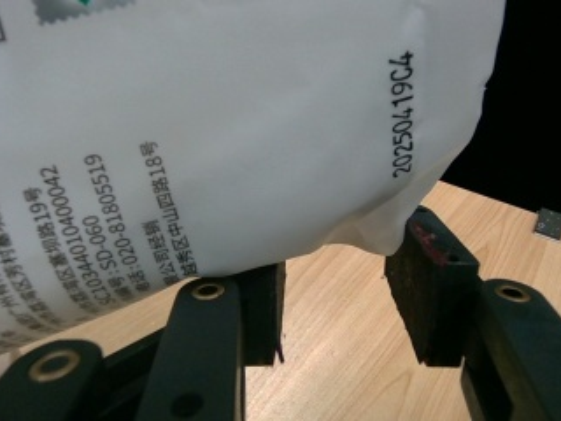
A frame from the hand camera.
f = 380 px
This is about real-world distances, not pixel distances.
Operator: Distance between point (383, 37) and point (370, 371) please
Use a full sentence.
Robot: In the real scene, point (383, 37) and point (370, 371) are separated by 18.7 cm, point to point.
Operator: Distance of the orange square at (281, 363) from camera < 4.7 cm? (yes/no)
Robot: I can't find the orange square in this picture.
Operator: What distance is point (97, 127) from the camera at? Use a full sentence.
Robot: From the viewpoint of this photo, point (97, 127) is 5.8 cm away.
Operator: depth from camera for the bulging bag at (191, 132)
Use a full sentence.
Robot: Looking through the camera, the bulging bag at (191, 132) is about 6.0 cm away.
